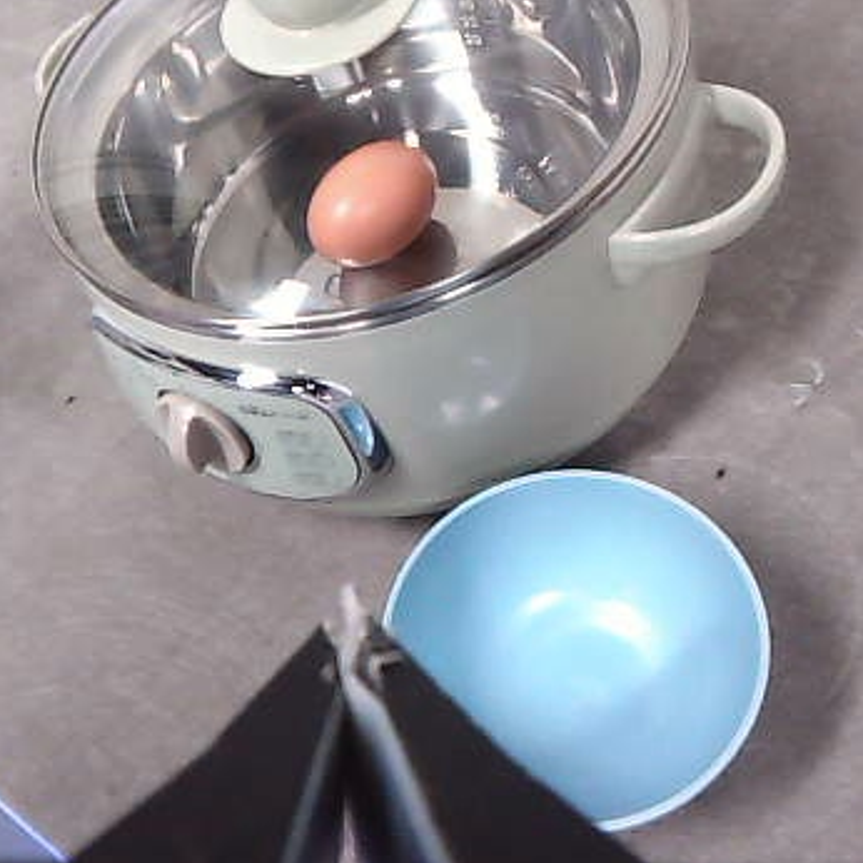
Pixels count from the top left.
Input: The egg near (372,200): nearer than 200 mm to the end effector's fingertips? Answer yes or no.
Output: No.
